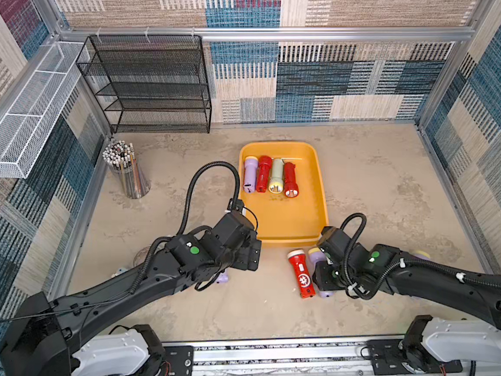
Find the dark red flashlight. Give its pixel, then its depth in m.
(264, 162), 1.067 m
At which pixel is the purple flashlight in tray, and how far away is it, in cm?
(251, 184), 101.6 cm
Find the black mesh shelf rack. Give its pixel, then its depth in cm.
(144, 84), 111.4 cm
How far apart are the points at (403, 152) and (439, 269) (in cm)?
68.1
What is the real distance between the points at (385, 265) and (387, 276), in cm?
2.1
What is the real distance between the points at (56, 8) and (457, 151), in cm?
127.8
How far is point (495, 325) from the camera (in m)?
0.469
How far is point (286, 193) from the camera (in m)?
1.002
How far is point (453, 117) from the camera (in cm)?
108.7
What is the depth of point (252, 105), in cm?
120.2
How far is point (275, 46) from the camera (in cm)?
101.7
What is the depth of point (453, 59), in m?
1.027
